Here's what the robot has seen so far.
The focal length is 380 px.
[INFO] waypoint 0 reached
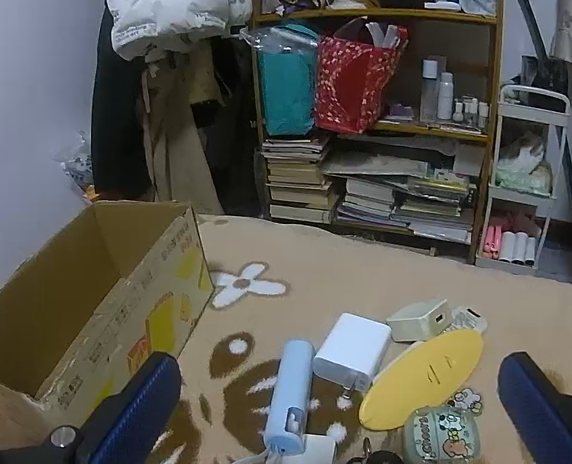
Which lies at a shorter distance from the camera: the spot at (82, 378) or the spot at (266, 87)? the spot at (82, 378)
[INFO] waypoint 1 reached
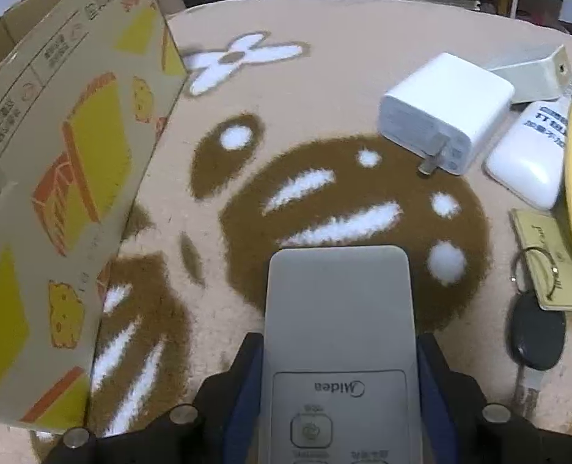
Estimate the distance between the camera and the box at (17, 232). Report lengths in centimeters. 12 cm
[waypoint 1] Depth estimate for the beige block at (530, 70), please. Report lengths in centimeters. 16 cm
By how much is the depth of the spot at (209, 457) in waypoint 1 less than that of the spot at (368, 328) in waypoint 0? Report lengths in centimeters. 26 cm
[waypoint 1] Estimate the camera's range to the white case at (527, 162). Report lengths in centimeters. 15 cm
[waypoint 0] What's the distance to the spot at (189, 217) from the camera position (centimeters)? 37 cm
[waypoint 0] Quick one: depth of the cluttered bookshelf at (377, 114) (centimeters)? 96 cm
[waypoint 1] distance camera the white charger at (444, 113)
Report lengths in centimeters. 16 cm
